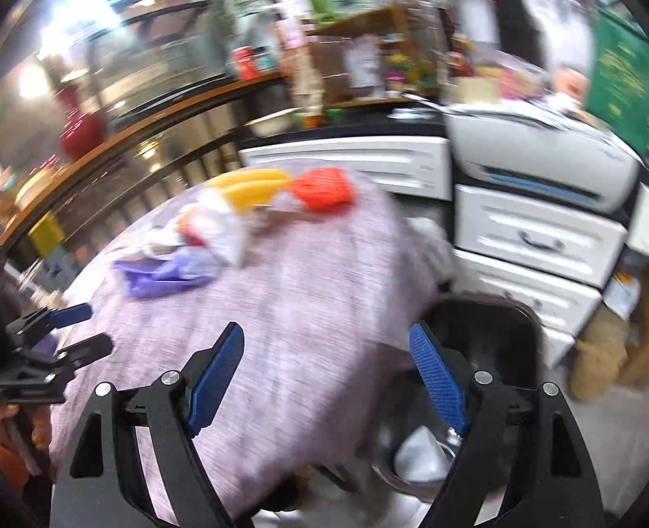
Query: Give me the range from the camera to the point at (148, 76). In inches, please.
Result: 28.3
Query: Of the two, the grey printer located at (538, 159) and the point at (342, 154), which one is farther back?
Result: point at (342, 154)
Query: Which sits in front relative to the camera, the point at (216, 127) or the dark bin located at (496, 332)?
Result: dark bin located at (496, 332)
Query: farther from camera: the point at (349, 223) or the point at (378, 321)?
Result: point at (349, 223)
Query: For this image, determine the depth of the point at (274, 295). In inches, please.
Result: 8.9
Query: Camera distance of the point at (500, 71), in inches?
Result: 14.3
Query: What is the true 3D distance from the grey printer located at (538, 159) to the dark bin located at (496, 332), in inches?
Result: 12.5
